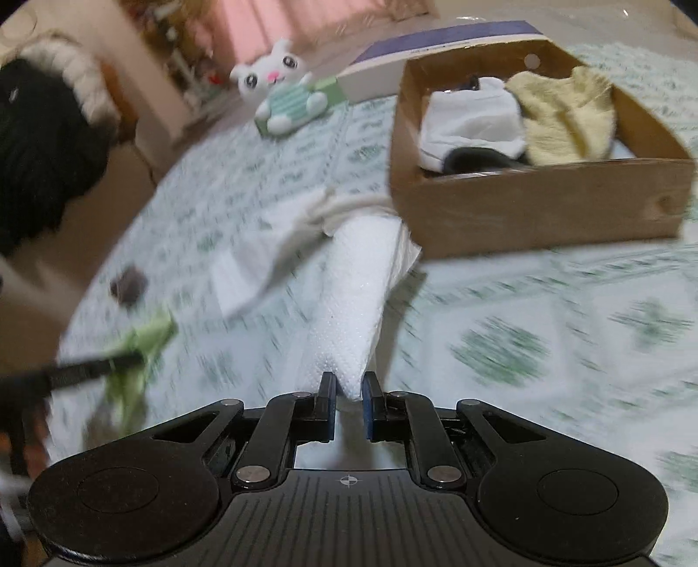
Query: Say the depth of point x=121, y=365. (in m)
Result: 0.234 m
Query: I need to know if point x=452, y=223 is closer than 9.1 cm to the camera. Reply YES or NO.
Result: NO
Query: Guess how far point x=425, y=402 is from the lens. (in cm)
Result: 9.8 cm
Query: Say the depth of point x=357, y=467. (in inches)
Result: 6.2 in
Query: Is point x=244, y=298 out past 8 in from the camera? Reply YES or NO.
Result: YES
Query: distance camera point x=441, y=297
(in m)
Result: 0.200 m
